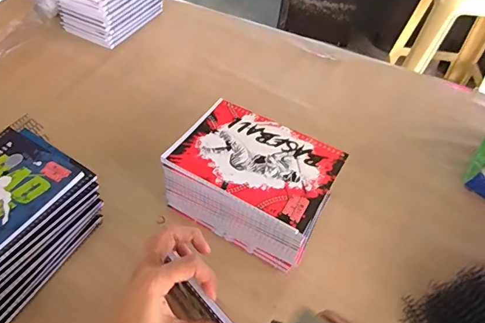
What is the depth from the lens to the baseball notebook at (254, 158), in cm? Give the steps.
Edges: (193, 126), (327, 194)
Physical size across the line of sight ≈ 21.1 cm
Size in the image = √((327 − 193)² + (194 − 126)²) = 150 px
Focal length ≈ 390 px
Depth = focal length × physical size / size in the image = 390 × 21.1 / 150 = 54.9 cm
